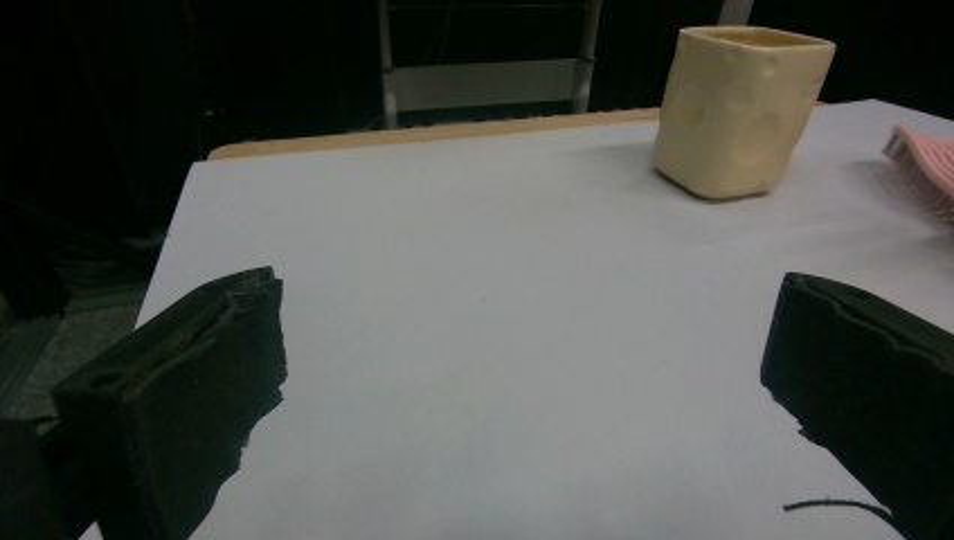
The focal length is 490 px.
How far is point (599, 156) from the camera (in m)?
0.44
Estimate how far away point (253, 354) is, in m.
0.08
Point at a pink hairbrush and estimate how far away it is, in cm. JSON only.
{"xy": [923, 151], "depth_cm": 37.2}
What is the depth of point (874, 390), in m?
0.07
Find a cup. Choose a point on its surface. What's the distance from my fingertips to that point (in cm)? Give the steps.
Where the fingertips would meet: pixel (521, 298), depth ≈ 11.2 cm
Cup: pixel (750, 70), depth ≈ 31.4 cm
Ahead = object depth - fingertip depth = 31.4 - 11.2 = 20.2 cm
Right of the fingertips ≈ 16.8 cm
Down from the fingertips ≈ -13.6 cm
Distance = √(ahead² + right² + down²) = √(20.2² + 16.8² + (-13.6)²) = 29.6 cm
